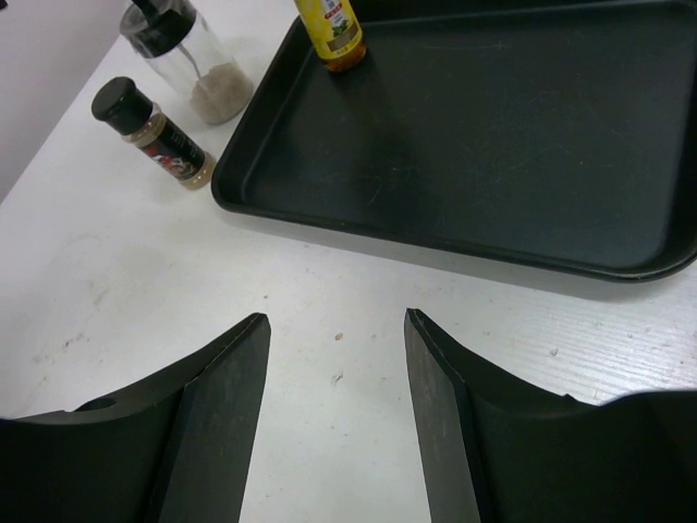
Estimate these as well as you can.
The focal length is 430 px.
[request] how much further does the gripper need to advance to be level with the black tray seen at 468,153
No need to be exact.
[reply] 0.17 m
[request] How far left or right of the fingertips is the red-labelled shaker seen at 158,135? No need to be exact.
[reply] left: 0.15 m
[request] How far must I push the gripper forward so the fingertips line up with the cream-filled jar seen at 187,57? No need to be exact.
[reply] 0.29 m
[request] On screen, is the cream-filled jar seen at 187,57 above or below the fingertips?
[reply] above
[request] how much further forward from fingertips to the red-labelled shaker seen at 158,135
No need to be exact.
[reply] 0.22 m
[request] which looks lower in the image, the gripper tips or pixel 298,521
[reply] pixel 298,521
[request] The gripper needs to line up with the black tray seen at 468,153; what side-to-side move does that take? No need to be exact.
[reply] right: 0.09 m
